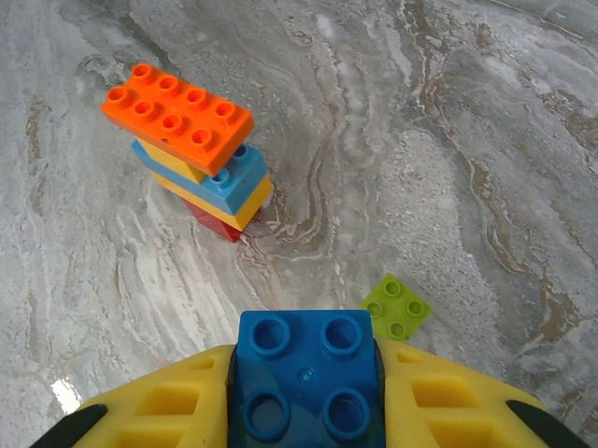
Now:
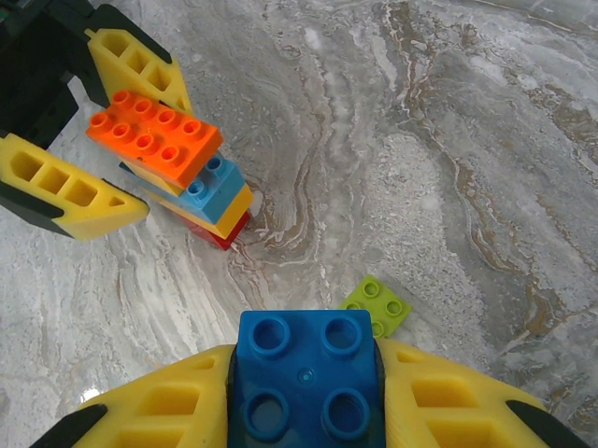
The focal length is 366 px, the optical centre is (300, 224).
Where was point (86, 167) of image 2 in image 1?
[78, 147]
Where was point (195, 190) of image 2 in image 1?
[219, 178]
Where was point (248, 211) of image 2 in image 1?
[262, 202]
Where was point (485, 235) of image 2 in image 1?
[500, 237]
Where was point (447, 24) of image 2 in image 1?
[461, 22]
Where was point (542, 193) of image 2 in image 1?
[555, 198]
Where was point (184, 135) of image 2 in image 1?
[215, 118]
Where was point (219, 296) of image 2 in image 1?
[227, 290]
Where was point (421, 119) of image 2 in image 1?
[437, 117]
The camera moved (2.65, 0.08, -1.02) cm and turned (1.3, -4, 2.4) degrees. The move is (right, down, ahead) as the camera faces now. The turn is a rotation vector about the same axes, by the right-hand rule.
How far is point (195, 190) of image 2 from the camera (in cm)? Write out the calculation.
Same point in image 1: (219, 178)
Lens distortion: small
Corrected for the turn = (219, 178) rotated by (-1.3, 4, -2.4) degrees = (244, 190)
Parallax in x = 244 - 195 = 49 px
Pixels from centre = 244 - 300 = -56 px
Depth = (focal length × move right - pixels from centre × move ahead) / parallax = (366 × 2.65 - (-56) × (-1.02)) / 49 = (969.9 - 57.12) / 49 = 912.78 / 49 = 18.6 cm
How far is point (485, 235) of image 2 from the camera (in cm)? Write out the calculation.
Same point in image 1: (500, 237)
Lens distortion: small
Corrected for the turn = (500, 237) rotated by (-1.3, 4, -2.4) degrees = (535, 237)
Parallax in x = 535 - 485 = 50 px
Pixels from centre = 535 - 300 = 235 px
Depth = (focal length × move right - pixels from centre × move ahead) / parallax = (366 × 2.65 - 235 × (-1.02)) / 50 = (969.9 - (-239.7)) / 50 = 1209.6 / 50 = 24.2 cm
